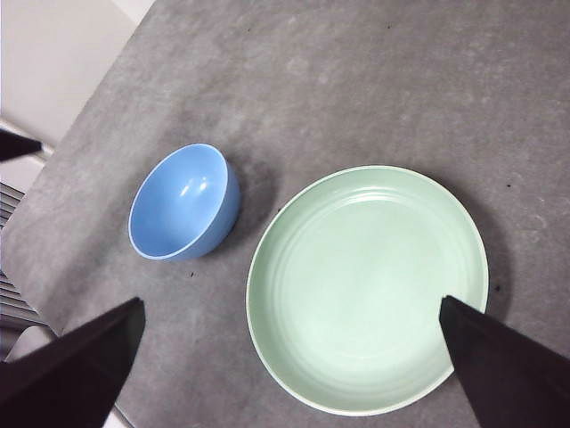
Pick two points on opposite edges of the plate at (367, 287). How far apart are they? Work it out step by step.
Actual size ≈ 19.7 cm
Edges: (304, 403), (425, 176)
Apparent size = sqrt((425 - 304)^2 + (403 - 176)^2) = 257 px
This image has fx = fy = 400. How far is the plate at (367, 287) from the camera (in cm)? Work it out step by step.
Distance from the camera = focal length * actual size / apparent size = 400 * 19.7 / 257 = 30.7 cm
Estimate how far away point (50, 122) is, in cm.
135.4
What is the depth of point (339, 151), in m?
0.414
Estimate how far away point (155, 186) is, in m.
0.477
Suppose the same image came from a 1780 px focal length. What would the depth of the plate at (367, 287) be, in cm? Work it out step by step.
Distance from the camera = focal length * actual size / apparent size = 1780 * 19.7 / 257 = 136.4 cm
